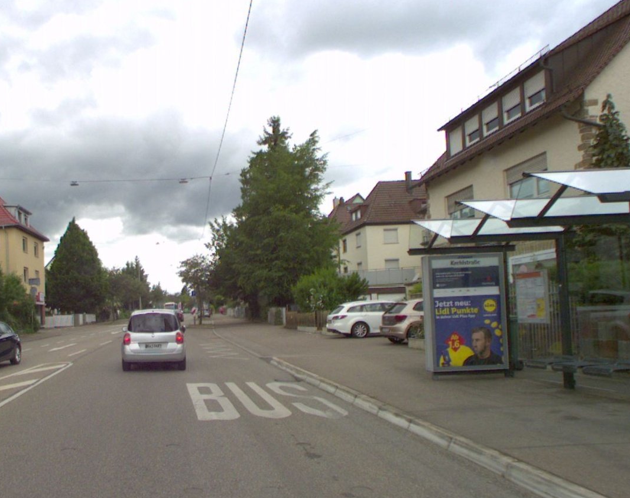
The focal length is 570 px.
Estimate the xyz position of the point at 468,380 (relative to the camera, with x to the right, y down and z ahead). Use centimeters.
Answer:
(247, 224, 1079)

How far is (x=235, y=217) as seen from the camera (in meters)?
50.2

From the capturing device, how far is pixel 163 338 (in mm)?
13331

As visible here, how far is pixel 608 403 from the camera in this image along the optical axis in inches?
331

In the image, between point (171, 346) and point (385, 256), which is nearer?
point (171, 346)

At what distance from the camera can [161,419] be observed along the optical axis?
24.8 feet

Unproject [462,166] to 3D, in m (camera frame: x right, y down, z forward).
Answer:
(5.50, -3.19, 26.50)

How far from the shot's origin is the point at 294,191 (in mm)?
42265

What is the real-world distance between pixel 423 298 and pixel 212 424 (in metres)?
5.03

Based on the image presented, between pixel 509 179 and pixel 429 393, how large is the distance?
15.7 meters

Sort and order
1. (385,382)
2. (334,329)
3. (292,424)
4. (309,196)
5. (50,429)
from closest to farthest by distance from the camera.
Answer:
(50,429) → (292,424) → (385,382) → (334,329) → (309,196)

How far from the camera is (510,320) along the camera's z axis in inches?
447

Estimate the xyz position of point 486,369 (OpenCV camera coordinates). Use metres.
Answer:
(2.82, 2.12, 11.16)

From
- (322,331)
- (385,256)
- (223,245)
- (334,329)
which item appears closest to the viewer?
(334,329)

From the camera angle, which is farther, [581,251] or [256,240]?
[256,240]

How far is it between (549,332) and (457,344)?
571 centimetres

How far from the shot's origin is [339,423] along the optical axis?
7.71 metres

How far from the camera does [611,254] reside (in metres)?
17.6

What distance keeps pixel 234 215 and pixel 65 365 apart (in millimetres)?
30928

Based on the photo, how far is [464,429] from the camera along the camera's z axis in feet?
22.1

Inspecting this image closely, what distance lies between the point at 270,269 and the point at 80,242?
28369 millimetres

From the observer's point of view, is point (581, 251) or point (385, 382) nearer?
point (385, 382)

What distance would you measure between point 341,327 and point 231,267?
21342 mm
